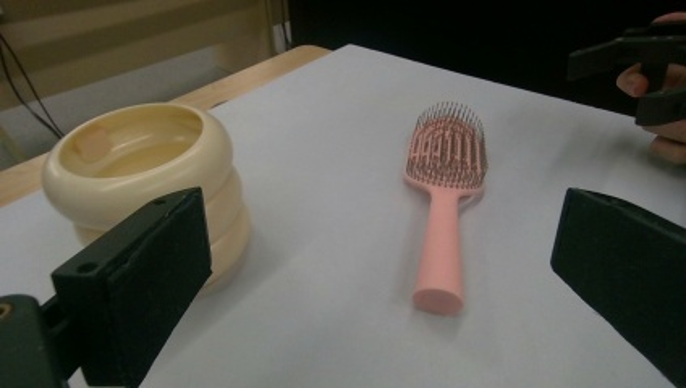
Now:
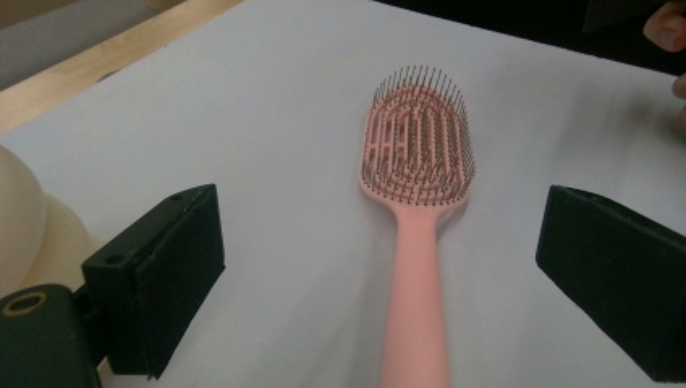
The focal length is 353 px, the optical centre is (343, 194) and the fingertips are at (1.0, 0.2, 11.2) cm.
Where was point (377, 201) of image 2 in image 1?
[416, 186]
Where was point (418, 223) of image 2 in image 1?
[445, 198]
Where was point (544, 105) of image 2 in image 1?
[547, 136]
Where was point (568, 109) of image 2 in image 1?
[566, 139]
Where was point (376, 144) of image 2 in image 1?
[417, 153]
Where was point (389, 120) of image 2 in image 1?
[427, 139]
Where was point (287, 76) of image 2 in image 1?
[350, 110]
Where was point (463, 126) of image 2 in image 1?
[481, 144]
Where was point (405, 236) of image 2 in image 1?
[435, 206]
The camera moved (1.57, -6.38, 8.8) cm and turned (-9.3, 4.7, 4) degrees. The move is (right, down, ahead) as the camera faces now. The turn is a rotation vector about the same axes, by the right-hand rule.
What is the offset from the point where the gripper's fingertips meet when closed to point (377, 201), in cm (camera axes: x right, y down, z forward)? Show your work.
In image 1: (416, 186)
Lens distortion: small
Corrected for the turn = (416, 186) rotated by (9.3, -4.7, -4) degrees = (384, 124)
Parallax in y = 124 − 201 = -77 px
Pixels from centre = 124 − 194 = -70 px
Depth = (focal length × move down − pixels from centre × move ahead) / parallax = (353 × (-6.38) − (-70) × 8.8) / (-77) = (-2252.14 − (-616)) / (-77) = -1636.14 / (-77) = 21.2 cm
Right of the camera = (x − centre x) × depth / focal length = (377 − 343) × 21.2 / 353 = 2.0 cm
Down from the camera = (y − centre y) × depth / focal length = (201 − 194) × 21.2 / 353 = 0.4 cm
Offset = (right, down, depth) − fingertips = (2.0, 0.4, 21.2) − (1.0, 0.2, 11.2) = (1.0, 0.2, 10.0) cm
If I closed now, would that point be between the fingertips? no
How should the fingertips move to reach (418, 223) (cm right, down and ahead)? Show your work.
In image 1: (445, 198)
Lens distortion: small
Corrected for the turn = (445, 198) rotated by (9.3, -4.7, -4) degrees = (413, 135)
Parallax in y = 135 − 223 = -88 px
Pixels from centre = 135 − 194 = -59 px
Depth = (focal length × move down − pixels from centre × move ahead) / parallax = (353 × (-6.38) − (-59) × 8.8) / (-88) = (-2252.14 − (-519.2)) / (-88) = -1732.94 / (-88) = 19.7 cm
Right of the camera = (x − centre x) × depth / focal length = (418 − 343) × 19.7 / 353 = 4.2 cm
Down from the camera = (y − centre y) × depth / focal length = (223 − 194) × 19.7 / 353 = 1.6 cm
Offset = (right, down, depth) − fingertips = (4.2, 1.6, 19.7) − (1.0, 0.2, 11.2) = (3.2, 1.4, 8.5) cm
If I closed now, would that point be between the fingertips? no
